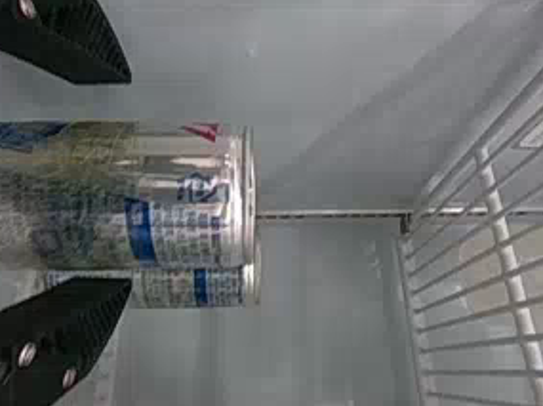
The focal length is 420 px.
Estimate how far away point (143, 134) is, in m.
0.14
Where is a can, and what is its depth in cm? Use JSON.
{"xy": [61, 195], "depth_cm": 12.6}
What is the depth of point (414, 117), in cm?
26.0
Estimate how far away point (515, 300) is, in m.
0.23
